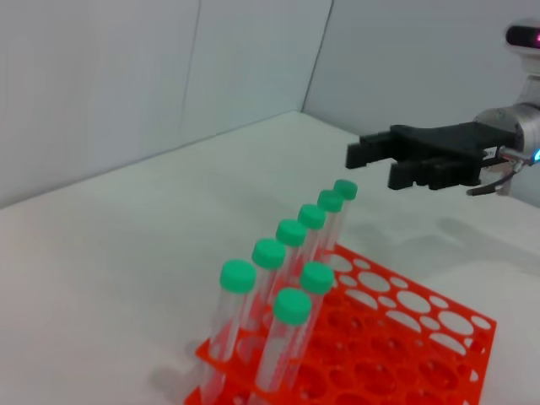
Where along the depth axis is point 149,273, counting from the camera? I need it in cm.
About 46.8 centimetres.

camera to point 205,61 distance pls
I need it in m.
About 0.676 metres.

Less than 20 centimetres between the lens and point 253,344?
No.

